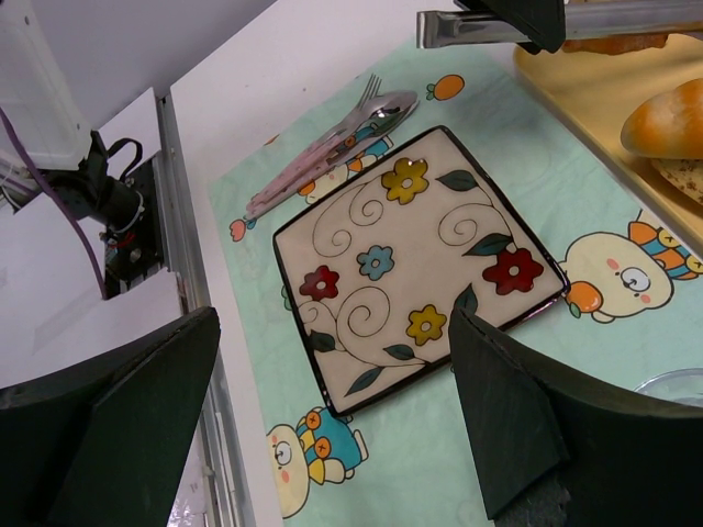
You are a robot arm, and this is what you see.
how far do the fingers have to go forward to get to the flowered square plate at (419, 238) Answer: 185 millimeters or so.
how far do the fingers have to go forward to get to the bread at (665, 129) Answer: 171 millimeters or so.
how far do the fingers have to go forward to get to the tray at (591, 90) Answer: 280 millimeters or so.
The bread at (665, 129): left or right of the hand? Answer: The bread at (665, 129)? right.
